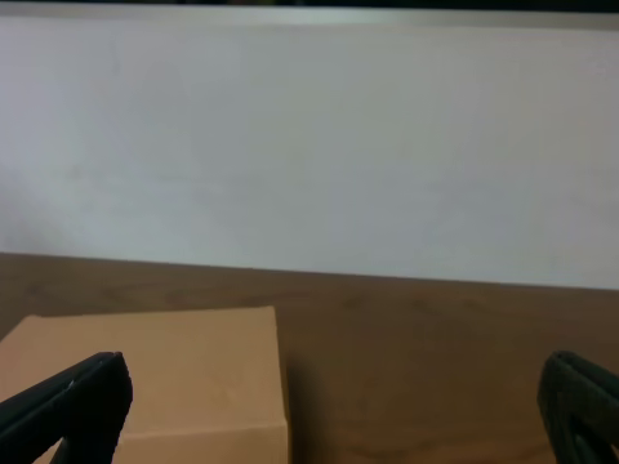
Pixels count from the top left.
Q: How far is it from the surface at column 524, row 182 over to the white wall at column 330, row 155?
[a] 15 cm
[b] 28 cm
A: [b] 28 cm
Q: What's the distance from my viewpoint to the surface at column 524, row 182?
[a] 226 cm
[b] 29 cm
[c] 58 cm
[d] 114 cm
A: [c] 58 cm
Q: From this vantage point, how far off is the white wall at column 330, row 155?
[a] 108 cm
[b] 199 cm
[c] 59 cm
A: [c] 59 cm
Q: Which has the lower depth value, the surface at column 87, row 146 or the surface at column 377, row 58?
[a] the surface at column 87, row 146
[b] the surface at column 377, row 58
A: [b] the surface at column 377, row 58
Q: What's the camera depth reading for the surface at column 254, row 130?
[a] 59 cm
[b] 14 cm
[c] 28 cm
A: [a] 59 cm
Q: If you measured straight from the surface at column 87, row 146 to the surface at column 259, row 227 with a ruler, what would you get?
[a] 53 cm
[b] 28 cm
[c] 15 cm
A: [b] 28 cm
